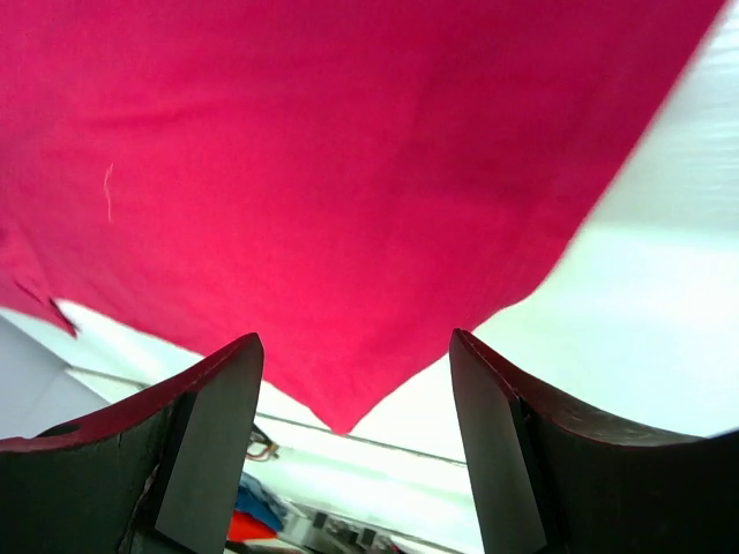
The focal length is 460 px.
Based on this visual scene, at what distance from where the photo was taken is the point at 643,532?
50 mm

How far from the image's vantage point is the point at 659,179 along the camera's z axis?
0.158m

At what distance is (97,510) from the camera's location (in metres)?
0.060

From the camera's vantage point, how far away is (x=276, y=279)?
0.965 feet

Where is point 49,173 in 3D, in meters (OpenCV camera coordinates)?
(-0.209, -0.069, 0.293)

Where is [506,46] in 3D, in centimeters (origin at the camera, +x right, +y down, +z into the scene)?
(4.2, -7.3, 14.2)

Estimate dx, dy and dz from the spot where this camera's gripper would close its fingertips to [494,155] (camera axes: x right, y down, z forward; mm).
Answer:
(52, -67, 24)

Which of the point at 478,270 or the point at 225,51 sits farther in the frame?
the point at 478,270

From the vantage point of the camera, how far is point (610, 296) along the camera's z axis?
0.685 feet

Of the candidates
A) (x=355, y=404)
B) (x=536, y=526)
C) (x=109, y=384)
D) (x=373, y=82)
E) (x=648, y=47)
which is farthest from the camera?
(x=109, y=384)

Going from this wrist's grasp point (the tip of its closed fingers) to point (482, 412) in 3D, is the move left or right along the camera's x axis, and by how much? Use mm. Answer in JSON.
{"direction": "right", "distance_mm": 31}

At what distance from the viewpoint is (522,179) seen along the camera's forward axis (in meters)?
0.177

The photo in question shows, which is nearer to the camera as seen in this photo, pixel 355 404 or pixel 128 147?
pixel 128 147

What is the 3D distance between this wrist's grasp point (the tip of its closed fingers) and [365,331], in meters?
0.159

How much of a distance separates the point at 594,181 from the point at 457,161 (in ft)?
0.167

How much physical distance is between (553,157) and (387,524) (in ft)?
2.720

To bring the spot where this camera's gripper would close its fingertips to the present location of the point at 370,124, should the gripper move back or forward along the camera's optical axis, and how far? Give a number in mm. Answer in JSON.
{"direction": "forward", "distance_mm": 31}

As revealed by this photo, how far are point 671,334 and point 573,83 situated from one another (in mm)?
137

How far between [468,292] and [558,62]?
0.125 meters

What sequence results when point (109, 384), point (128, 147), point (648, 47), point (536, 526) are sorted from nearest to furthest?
point (536, 526), point (648, 47), point (128, 147), point (109, 384)

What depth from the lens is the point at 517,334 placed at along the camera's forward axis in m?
0.255

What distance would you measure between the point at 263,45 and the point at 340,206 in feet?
0.256

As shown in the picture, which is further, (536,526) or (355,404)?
(355,404)

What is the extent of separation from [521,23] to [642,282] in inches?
4.82

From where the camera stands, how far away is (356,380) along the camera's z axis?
366mm

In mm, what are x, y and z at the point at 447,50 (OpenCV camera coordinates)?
(25, -75, 148)

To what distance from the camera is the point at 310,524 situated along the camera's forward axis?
1.002m
